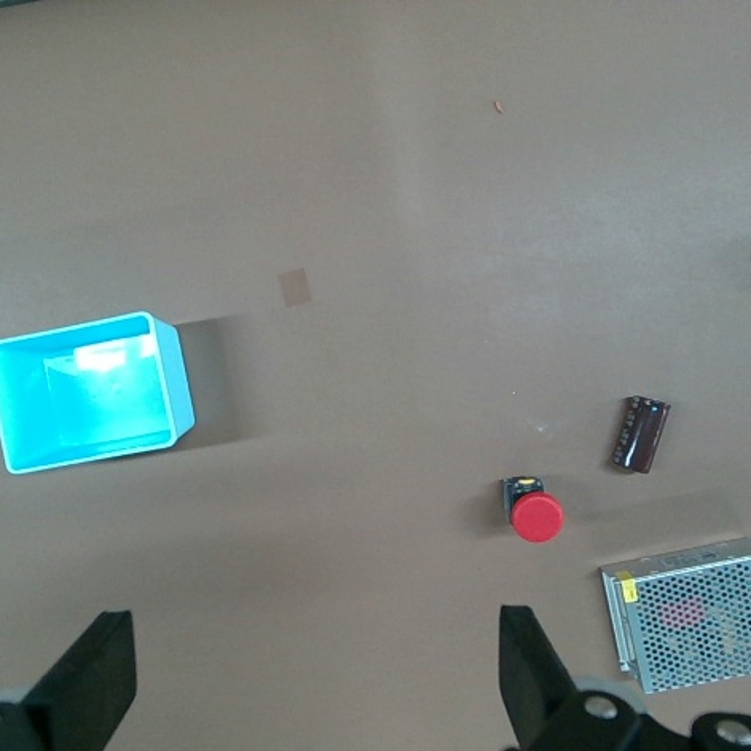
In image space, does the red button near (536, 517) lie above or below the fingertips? above
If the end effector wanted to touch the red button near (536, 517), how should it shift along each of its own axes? right 0.144 m, down 0.061 m, forward 0.298 m
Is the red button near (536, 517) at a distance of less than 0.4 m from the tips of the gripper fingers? yes
